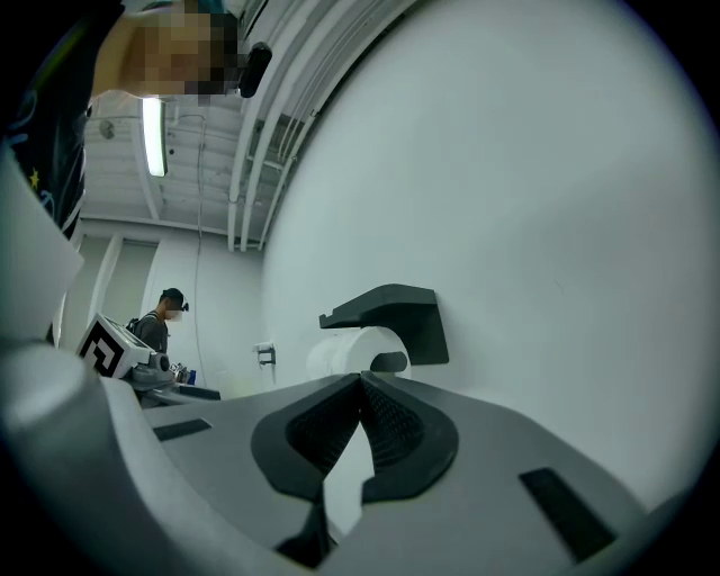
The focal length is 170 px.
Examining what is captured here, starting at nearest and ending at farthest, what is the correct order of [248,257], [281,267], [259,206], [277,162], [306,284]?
1. [306,284]
2. [281,267]
3. [277,162]
4. [259,206]
5. [248,257]

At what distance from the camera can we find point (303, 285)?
0.662 meters

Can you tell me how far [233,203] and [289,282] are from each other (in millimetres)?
1420

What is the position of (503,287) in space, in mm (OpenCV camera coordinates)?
(155, 1, 152)

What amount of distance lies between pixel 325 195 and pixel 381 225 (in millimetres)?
385

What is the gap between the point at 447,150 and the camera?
0.208m

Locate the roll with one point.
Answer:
(347, 354)

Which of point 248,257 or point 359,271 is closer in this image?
point 359,271

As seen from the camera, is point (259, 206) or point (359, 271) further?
point (259, 206)

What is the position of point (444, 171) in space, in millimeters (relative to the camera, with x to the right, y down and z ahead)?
(129, -176, 214)

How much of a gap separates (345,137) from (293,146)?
3.265 ft

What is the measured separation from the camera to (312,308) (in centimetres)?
56.1

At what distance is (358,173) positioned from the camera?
1.354 feet

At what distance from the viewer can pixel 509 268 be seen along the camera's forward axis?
0.148 metres

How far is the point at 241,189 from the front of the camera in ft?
4.687

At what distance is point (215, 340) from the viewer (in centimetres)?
156.0

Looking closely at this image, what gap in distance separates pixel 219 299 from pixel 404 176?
239.1 centimetres

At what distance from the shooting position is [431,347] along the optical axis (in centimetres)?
21.2
